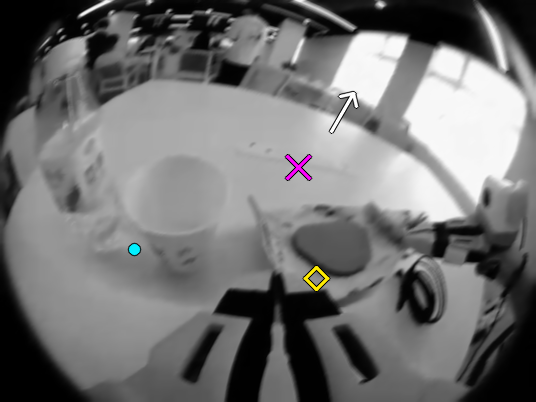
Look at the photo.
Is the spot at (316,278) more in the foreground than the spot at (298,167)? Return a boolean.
True

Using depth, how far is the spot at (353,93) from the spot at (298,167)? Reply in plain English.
I get 2.45 meters.

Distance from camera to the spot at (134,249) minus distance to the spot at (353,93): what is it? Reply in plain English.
About -1.90 meters.

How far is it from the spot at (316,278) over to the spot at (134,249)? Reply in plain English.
About 0.17 meters.

